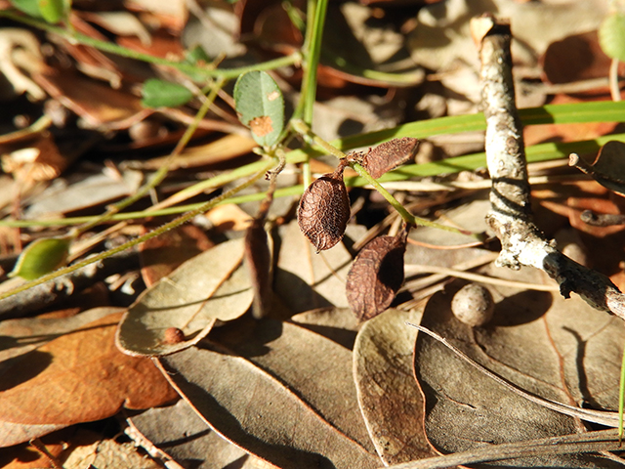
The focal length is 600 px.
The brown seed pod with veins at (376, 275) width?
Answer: 9mm
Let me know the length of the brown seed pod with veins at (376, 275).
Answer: 18mm
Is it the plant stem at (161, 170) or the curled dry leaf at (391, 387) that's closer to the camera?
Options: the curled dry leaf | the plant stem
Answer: the curled dry leaf
